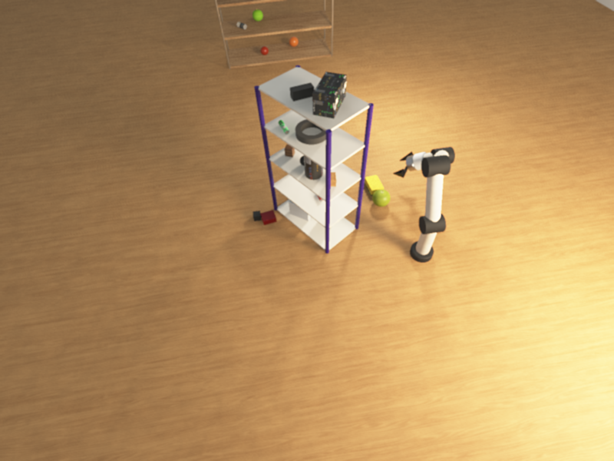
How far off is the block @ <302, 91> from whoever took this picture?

112 cm

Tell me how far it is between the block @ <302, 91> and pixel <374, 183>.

70 cm

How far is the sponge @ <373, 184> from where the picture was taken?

169 cm

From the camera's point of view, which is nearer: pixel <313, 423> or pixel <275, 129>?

pixel <313, 423>

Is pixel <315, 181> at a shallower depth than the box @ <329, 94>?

no

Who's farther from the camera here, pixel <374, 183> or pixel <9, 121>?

pixel <9, 121>

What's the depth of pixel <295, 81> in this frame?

120 cm

